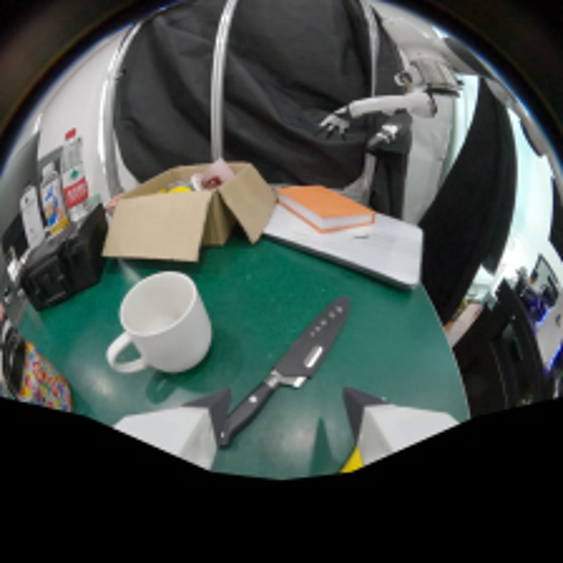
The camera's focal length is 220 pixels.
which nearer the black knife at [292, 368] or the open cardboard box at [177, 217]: the black knife
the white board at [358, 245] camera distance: 40.0 cm
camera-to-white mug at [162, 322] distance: 24.8 cm
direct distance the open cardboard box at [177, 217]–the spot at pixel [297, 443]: 36.2 cm
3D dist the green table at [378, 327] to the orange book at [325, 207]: 29.4 cm
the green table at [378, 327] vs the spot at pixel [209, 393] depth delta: 7.4 cm
